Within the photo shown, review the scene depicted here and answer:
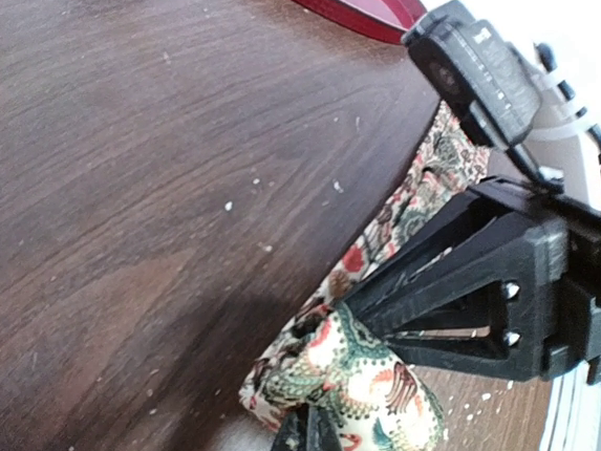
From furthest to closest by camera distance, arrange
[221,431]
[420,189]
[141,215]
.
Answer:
[420,189] → [141,215] → [221,431]

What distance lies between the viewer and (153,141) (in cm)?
15.1

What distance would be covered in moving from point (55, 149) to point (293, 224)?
11.6 cm

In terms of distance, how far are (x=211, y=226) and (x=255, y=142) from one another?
0.057 m

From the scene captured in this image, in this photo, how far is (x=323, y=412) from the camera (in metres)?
0.085

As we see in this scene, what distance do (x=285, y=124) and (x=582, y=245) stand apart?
161mm

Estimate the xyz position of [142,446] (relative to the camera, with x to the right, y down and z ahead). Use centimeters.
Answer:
(-5.4, 7.4, 9.5)

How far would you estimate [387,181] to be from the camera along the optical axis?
0.219m

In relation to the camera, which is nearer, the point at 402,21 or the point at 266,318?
the point at 266,318

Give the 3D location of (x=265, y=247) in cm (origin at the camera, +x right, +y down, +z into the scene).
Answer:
(-1.5, 0.9, 15.6)

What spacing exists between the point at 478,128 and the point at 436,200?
123mm

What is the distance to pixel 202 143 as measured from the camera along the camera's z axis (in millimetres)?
164

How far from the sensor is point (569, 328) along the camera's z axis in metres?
0.097

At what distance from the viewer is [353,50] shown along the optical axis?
28.5cm

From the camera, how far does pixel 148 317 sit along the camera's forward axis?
11.8 cm

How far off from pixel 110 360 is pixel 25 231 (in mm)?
59

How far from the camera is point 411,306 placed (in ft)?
0.387

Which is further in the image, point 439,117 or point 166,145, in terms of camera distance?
point 439,117

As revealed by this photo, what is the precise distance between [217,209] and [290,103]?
0.093 metres

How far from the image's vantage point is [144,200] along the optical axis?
13.7 cm

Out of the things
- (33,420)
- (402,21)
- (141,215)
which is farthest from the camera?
(402,21)

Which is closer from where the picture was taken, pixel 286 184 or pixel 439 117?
pixel 286 184

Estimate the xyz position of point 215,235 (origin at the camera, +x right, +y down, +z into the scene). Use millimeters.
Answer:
(-36, 4, 146)
